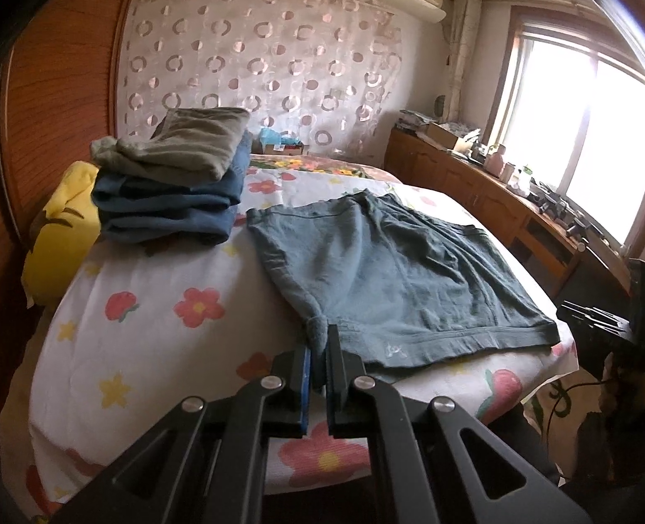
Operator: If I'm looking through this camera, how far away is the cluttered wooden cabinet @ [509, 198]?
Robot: 1.153 m
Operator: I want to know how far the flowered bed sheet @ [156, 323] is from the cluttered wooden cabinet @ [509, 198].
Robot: 1.612 m
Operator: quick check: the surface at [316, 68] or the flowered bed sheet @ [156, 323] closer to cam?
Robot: The flowered bed sheet @ [156, 323]
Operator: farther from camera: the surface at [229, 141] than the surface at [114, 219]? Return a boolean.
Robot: True
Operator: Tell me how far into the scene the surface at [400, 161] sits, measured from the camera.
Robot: 2.061 m
